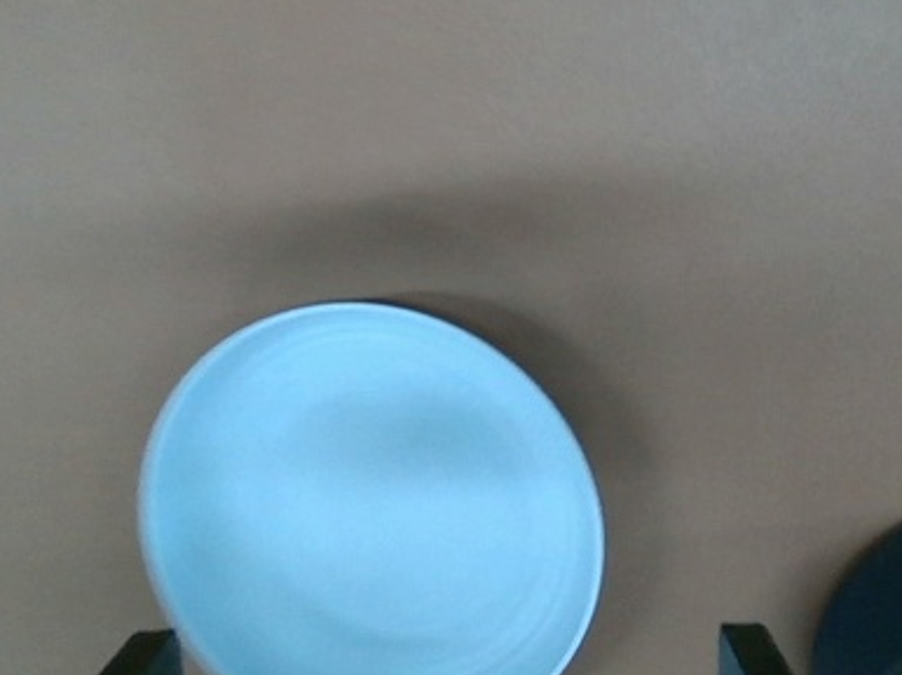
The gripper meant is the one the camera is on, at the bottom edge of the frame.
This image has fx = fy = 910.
Project the fingertip-to-blue plate near (371, 528) vector onto the approach axis: how long is it?
Answer: 24.0 cm
left or right for the blue plate near (371, 528)
Answer: left
